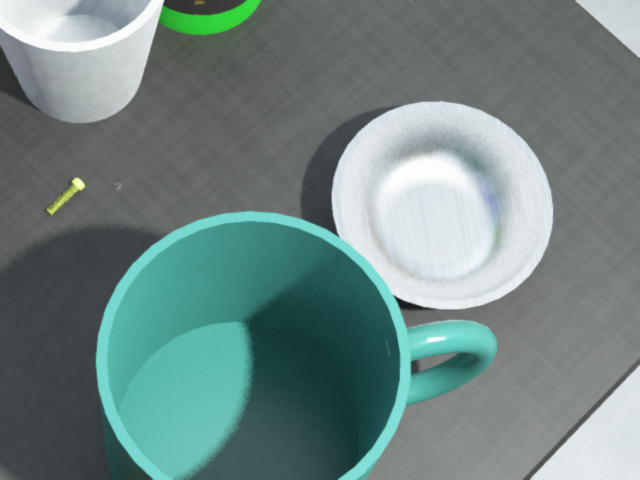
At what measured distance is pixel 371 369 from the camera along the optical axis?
49.4 centimetres

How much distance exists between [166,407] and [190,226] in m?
0.103

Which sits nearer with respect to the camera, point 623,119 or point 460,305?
point 460,305

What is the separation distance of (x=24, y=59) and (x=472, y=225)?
0.173 m

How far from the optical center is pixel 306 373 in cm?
54.3

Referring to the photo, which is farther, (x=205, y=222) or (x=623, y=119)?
(x=623, y=119)

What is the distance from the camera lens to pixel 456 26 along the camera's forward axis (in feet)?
1.976

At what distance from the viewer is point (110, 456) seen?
1.581 ft

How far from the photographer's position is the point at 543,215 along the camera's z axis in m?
0.551

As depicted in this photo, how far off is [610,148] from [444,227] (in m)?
0.076

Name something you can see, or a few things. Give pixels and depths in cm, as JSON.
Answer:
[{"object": "bowl", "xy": [443, 204], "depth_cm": 57.1}]

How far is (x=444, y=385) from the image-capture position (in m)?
0.513

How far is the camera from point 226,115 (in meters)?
0.579

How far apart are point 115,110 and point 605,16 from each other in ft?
3.816

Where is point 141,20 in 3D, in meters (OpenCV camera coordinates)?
(-0.058, -0.072, 0.504)

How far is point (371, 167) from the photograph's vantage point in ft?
1.852

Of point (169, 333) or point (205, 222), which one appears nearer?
point (205, 222)

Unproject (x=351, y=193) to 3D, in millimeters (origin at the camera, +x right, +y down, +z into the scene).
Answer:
(11, -17, 557)
